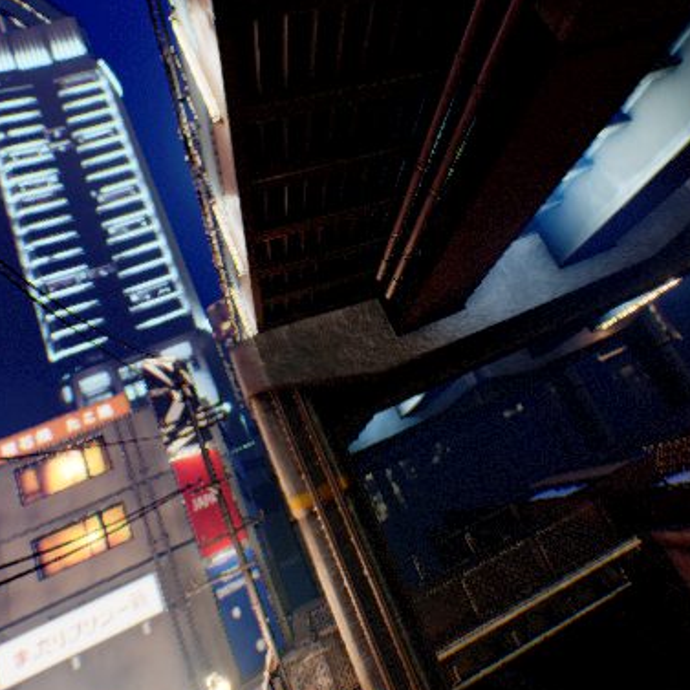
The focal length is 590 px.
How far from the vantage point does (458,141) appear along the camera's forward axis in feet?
27.1

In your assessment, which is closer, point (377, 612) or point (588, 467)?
point (377, 612)

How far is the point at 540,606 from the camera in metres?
17.4

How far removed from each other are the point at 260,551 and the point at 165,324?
110ft

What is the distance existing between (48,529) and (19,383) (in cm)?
3380

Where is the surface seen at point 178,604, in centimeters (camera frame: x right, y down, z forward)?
(-657, 1012, 2496)

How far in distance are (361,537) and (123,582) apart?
14.5 m

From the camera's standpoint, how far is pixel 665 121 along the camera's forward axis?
11.5 meters

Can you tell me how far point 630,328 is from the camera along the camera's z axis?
155ft

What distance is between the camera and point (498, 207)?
10148 mm

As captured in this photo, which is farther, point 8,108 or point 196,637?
point 8,108

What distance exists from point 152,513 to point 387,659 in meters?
14.4

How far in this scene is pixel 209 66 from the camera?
709 cm

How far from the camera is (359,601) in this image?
47.5ft

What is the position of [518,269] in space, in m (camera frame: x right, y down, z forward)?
(5.16, -2.29, 17.00)

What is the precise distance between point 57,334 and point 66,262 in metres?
7.30

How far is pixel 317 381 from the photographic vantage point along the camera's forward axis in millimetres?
15612

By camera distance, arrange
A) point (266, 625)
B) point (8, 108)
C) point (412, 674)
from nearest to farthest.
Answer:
point (412, 674)
point (266, 625)
point (8, 108)

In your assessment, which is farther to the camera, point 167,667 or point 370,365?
point 167,667

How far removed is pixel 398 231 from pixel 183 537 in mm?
18718

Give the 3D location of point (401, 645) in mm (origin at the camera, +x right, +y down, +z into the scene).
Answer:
(1331, 6727, 14309)

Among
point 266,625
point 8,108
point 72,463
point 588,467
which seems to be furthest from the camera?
point 8,108

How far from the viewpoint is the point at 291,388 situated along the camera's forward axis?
619 inches
